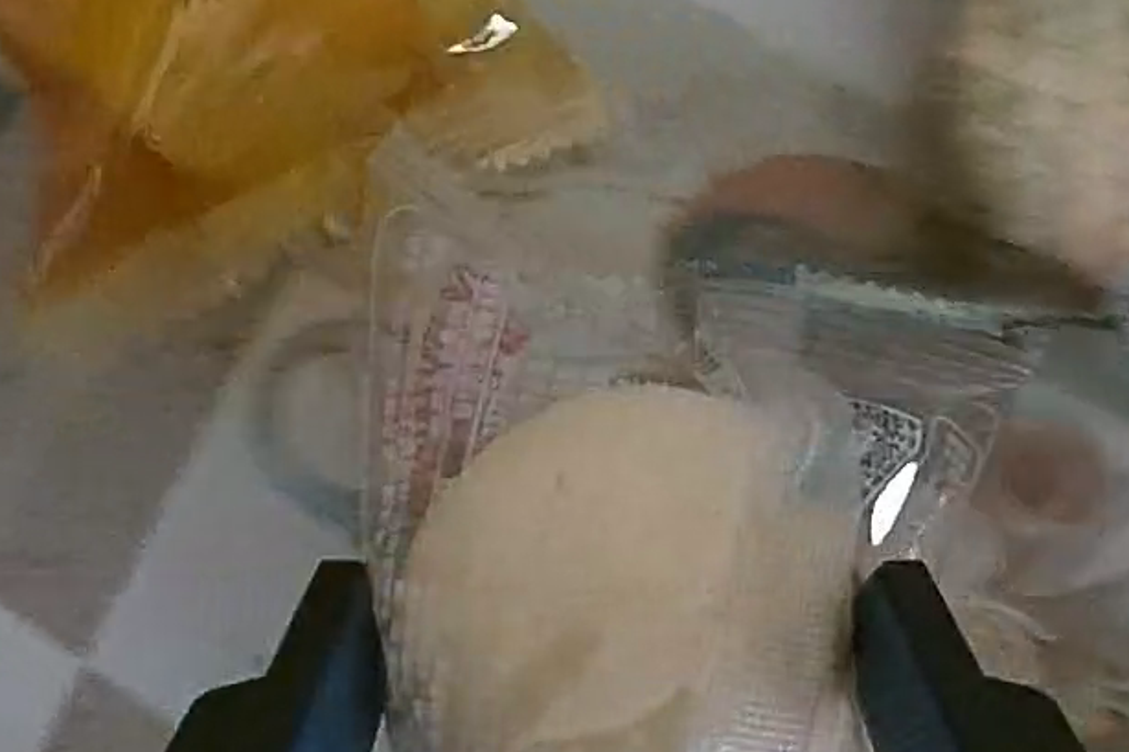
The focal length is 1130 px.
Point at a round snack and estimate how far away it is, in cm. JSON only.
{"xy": [631, 567], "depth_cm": 9.9}
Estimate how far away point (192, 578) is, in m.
0.136
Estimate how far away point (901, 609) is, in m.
0.105
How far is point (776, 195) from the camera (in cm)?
15.2
